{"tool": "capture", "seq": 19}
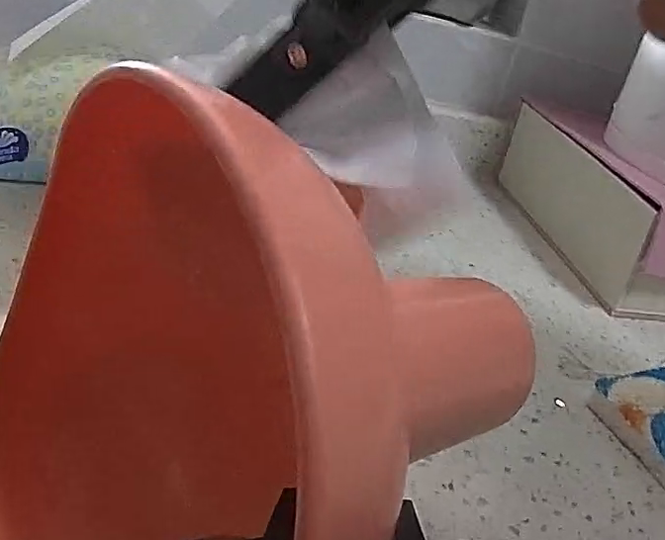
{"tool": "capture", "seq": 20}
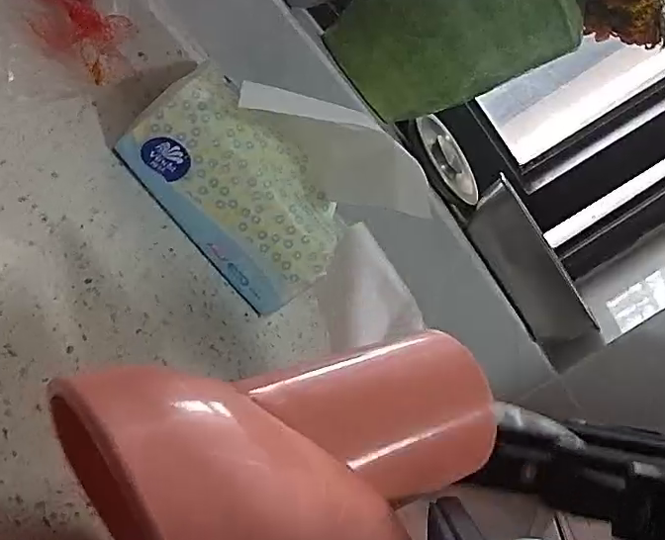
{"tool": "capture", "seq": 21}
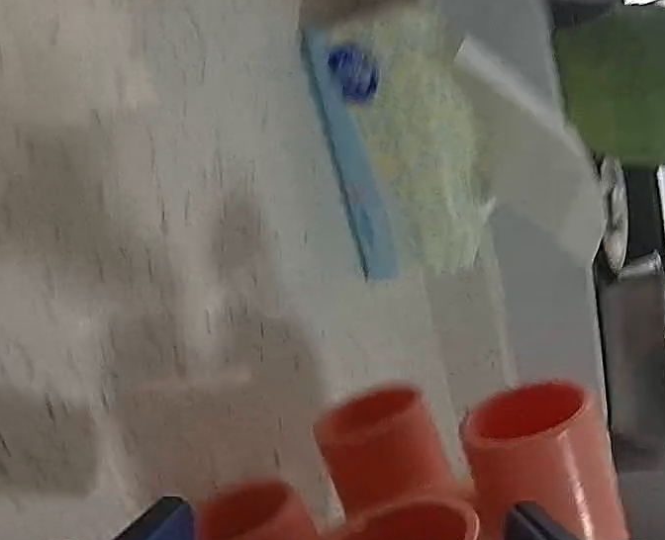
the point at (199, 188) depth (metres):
0.238
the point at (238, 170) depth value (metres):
0.265
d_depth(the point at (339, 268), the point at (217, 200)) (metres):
0.094
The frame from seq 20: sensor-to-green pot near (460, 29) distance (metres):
0.451
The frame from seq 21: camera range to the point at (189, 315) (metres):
0.224
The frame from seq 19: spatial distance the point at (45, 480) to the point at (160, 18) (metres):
0.264
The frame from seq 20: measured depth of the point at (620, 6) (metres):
0.435
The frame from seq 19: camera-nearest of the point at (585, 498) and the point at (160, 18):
point at (585, 498)
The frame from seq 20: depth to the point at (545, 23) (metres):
0.446
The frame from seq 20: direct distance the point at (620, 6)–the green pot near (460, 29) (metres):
0.109
